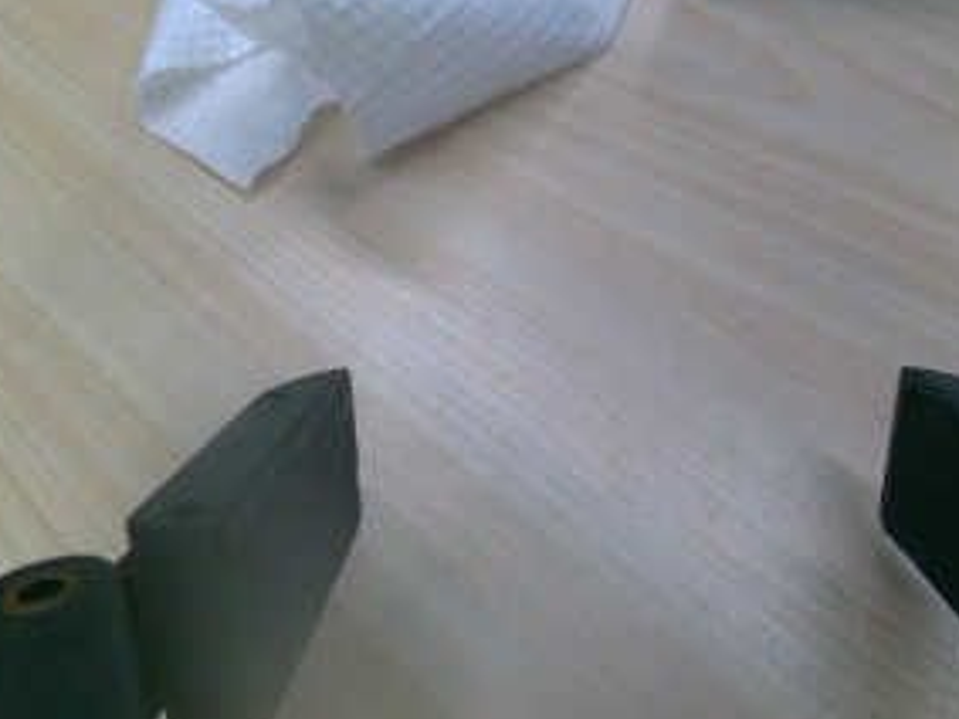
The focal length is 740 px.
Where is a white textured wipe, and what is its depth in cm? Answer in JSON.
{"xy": [401, 39], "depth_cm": 13.3}
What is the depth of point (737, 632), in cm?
10.5
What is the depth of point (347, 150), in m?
0.157
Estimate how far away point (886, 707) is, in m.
0.099
